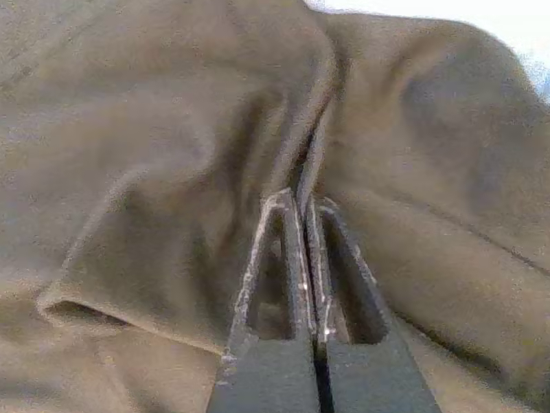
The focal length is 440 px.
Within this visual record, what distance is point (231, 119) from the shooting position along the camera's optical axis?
13.2 cm

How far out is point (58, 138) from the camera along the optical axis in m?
0.139

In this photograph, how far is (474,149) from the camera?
136mm

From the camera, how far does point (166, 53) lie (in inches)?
5.39

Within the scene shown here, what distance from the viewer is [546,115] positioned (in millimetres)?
133

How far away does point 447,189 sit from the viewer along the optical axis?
13.8cm

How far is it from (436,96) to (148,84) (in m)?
0.088

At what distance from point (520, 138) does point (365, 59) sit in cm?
5.2

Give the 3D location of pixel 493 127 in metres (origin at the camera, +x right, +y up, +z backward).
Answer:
(0.065, 0.024, -0.135)

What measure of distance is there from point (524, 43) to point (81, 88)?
0.453ft

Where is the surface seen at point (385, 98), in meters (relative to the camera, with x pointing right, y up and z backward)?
(0.033, 0.032, -0.135)

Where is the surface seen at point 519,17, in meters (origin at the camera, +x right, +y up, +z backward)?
(0.074, 0.057, -0.137)

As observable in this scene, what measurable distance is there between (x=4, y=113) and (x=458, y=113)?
0.143 m

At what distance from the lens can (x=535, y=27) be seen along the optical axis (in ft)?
0.452

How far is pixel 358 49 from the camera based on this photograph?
0.133 m

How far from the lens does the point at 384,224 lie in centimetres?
13.7

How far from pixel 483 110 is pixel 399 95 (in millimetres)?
25
